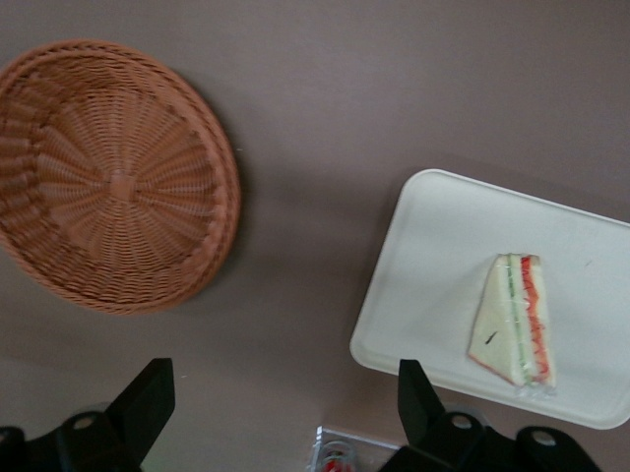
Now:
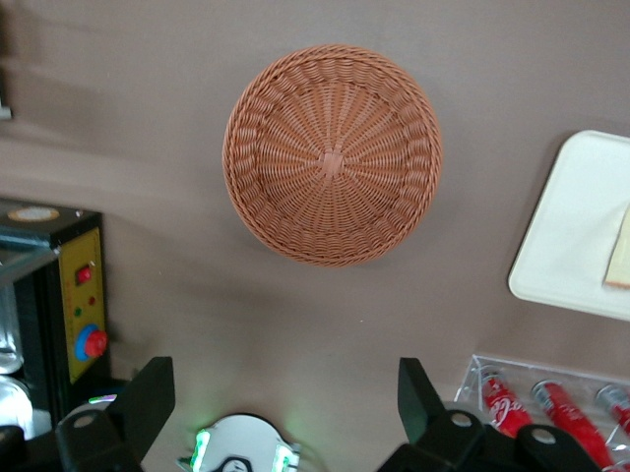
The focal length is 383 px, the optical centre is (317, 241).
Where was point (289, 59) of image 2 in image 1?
[34, 54]
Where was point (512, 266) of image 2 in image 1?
[355, 327]
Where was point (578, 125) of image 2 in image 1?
[422, 161]
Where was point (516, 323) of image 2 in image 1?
[366, 394]
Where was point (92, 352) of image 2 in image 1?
out of view
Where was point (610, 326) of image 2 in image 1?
[478, 406]
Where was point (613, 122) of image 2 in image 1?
[466, 161]
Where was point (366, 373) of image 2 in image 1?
[194, 437]
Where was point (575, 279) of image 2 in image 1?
[433, 348]
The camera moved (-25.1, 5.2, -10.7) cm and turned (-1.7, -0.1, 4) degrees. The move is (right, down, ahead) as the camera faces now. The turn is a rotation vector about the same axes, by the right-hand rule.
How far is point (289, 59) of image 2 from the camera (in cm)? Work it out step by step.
Same point in image 1: (34, 54)
Lens distortion: small
Corrected for the turn = (34, 54) rotated by (1.7, 0.1, -4) degrees = (18, 61)
Parallax in x = 18 - 289 = -271 px
Pixels from centre = 18 - 317 = -299 px
Depth = (focal length * move right - pixels from centre * move ahead) / parallax = (383 * (-25.1) - (-299) * (-10.7)) / (-271) = (-9613.3 - 3199.3) / (-271) = -12812.6 / (-271) = 47.3 cm
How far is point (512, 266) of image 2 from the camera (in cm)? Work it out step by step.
Same point in image 1: (355, 327)
Lens distortion: small
Corrected for the turn = (355, 327) rotated by (1.7, 0.1, -4) degrees = (361, 312)
Parallax in x = 361 - 512 = -151 px
Pixels from centre = 361 - 317 = 44 px
Depth = (focal length * move right - pixels from centre * move ahead) / parallax = (383 * (-25.1) - 44 * (-10.7)) / (-151) = (-9613.3 - (-470.8)) / (-151) = -9142.5 / (-151) = 60.5 cm
